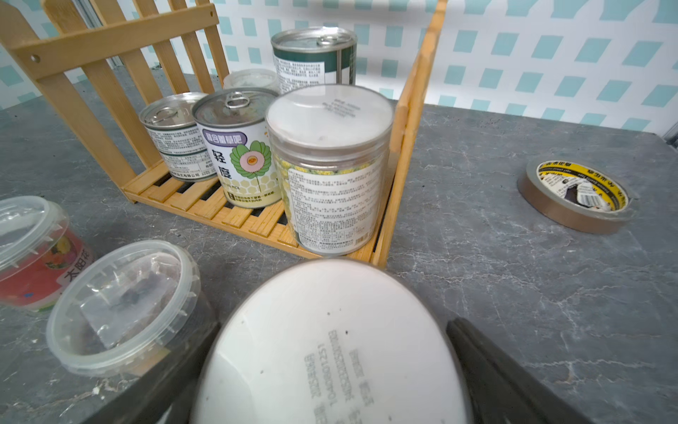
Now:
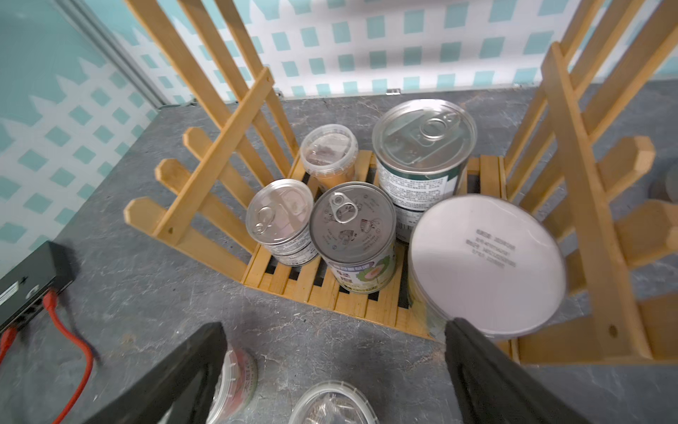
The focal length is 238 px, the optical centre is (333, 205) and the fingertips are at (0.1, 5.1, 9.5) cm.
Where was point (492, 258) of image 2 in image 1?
[338, 112]
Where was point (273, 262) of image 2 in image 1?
[166, 177]
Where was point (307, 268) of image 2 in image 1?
[200, 184]
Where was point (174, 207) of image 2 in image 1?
[50, 40]
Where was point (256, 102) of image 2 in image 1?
[191, 22]
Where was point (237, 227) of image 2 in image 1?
[133, 121]
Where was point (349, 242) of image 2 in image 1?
[228, 118]
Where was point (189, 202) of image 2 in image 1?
[73, 49]
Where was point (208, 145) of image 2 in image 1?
[119, 18]
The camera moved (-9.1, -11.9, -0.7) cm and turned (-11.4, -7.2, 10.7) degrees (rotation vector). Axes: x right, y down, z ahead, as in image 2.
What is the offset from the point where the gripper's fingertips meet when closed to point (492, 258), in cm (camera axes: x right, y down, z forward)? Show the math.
Same point in image 1: (338, 112)
Lens distortion: small
With the camera's turn undone = (338, 112) rotated by (11.4, 7.2, -10.7) degrees = (346, 49)
Disparity in y = 49 − 258 = -209 px
Pixels from centre = 49 − 205 = -156 px
Depth = (focal length × move down − pixels from centre × move ahead) / disparity = (238 × (-11.9) − (-156) × (-0.7)) / (-209) = (-2832.2 − 109.2) / (-209) = -2941.4 / (-209) = 14.1 cm
Right of the camera = (x − centre x) × depth / focal length = (492 − 333) × 14.1 / 238 = 9.4 cm
Down from the camera = (y − centre y) × depth / focal length = (258 − 205) × 14.1 / 238 = 3.1 cm
Offset = (right, down, depth) − fingertips = (9.4, 3.1, 14.1) − (0.1, 5.1, 9.5) = (9.3, -2.0, 4.6) cm
Between the fingers? no
